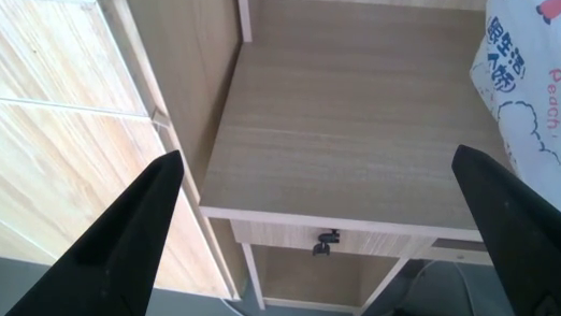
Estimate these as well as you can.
Input: I need the actual distance from the bag at pixel 558,77 to pixel 90,242, not the on-screen one. Answer in centimeters.
Output: 45.8
Input: Which of pixel 235,116 and the bag at pixel 558,77 is at the greater distance from the camera?
Output: pixel 235,116
Input: How far is pixel 38,242 from me, looking through this camera (centimeters)?
Output: 81.6
Input: What depth does the camera see pixel 1,39 at (centimeters)?
Output: 31.3
Input: Estimate the camera's range to pixel 139,201. Answer in centimeters.
Output: 10.1
Input: What depth would a depth sensor at the camera report for pixel 90,242 (centimeters)?
Output: 8.6
Input: Could you estimate how far pixel 96,299 is from the camera (centimeters)?
Output: 7.6
Input: Estimate depth: pixel 45,170. Answer in centimeters.
Output: 50.2
